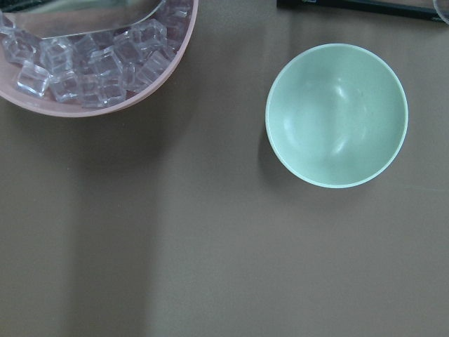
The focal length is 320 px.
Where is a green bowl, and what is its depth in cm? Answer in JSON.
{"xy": [337, 116], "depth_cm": 35.4}
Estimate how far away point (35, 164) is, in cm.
34.8
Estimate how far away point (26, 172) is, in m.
0.35
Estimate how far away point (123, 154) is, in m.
0.35
